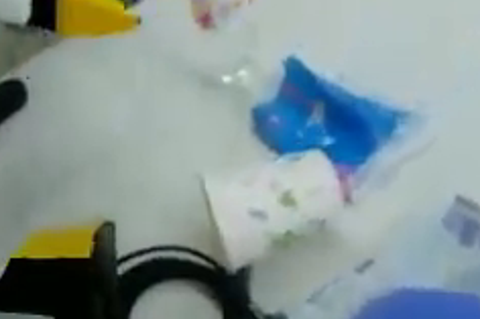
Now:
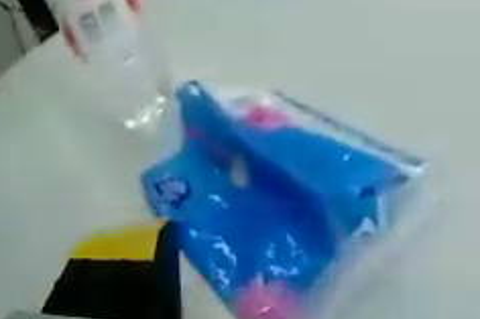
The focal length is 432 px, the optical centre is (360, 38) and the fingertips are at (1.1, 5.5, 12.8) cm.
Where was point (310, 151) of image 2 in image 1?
[366, 103]
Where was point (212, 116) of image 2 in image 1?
[309, 78]
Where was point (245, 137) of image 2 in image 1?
[331, 92]
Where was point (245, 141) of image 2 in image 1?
[330, 94]
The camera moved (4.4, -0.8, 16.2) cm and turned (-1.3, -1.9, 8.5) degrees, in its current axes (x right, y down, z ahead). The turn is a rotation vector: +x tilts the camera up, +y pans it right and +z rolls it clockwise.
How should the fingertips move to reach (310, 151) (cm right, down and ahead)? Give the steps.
Match in image 1: (366, 103)
Lens distortion: small
Corrected for the turn = (366, 103) rotated by (1.3, 1.9, -8.5) degrees = (389, 90)
Parallax in x = 389 − 310 = 79 px
Pixels from centre = 389 − 360 = 29 px
Depth = (focal length × move right − pixels from centre × move ahead) ÷ parallax = (432 × 4.4 − 29 × 16.2) ÷ 79 = (1900.8 − 469.8) ÷ 79 = 1431 ÷ 79 = 18.1 cm
Right of the camera ≈ -2.2 cm
Down from the camera ≈ 4.9 cm
Offset = (right, down, depth) − fingertips = (-2.2, 4.9, 18.1) − (1.1, 5.5, 12.8) = (-3.3, -0.6, 5.3) cm
Would the fingertips close on that exact spot? no
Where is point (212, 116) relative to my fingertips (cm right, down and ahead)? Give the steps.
Match in image 1: (309, 78)
Lens distortion: small
Corrected for the turn = (309, 78) rotated by (1.3, 1.9, -8.5) degrees = (329, 74)
Parallax in x = 329 − 212 = 117 px
Pixels from centre = 329 − 360 = -31 px
Depth = (focal length × move right − pixels from centre × move ahead) ÷ parallax = (432 × 4.4 − (-31) × 16.2) ÷ 117 = (1900.8 − (-502.2)) ÷ 117 = 2403 ÷ 117 = 20.5 cm
Right of the camera ≈ -7.4 cm
Down from the camera ≈ 3.9 cm
Offset = (right, down, depth) − fingertips = (-7.4, 3.9, 20.5) − (1.1, 5.5, 12.8) = (-8.5, -1.6, 7.7) cm
Would the fingertips close on that exact spot? no
